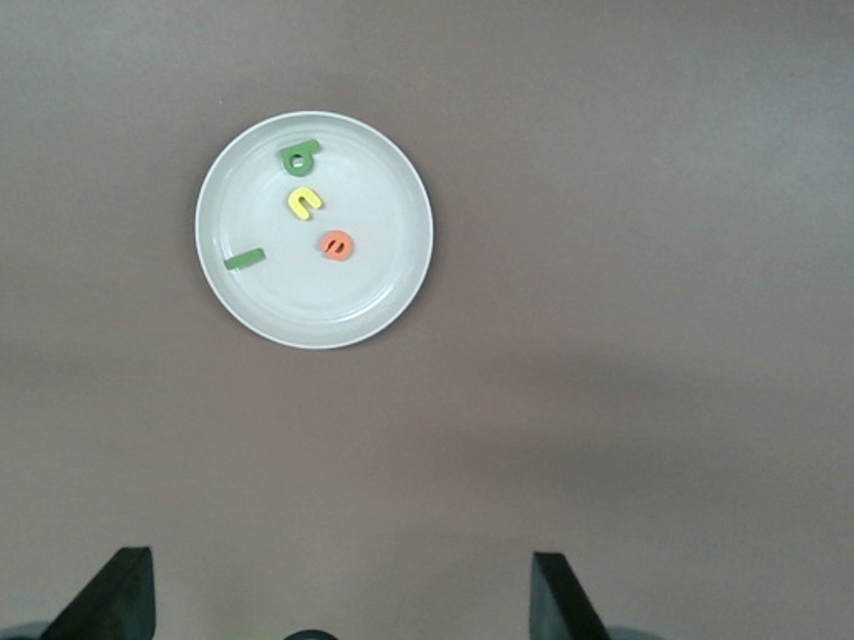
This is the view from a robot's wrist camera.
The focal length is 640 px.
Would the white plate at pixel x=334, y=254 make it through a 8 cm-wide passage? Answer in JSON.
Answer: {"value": false}
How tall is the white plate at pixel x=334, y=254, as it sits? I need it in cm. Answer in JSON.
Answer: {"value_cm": 1.9}
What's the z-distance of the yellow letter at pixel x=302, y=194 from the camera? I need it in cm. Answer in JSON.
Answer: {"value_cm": 54.6}
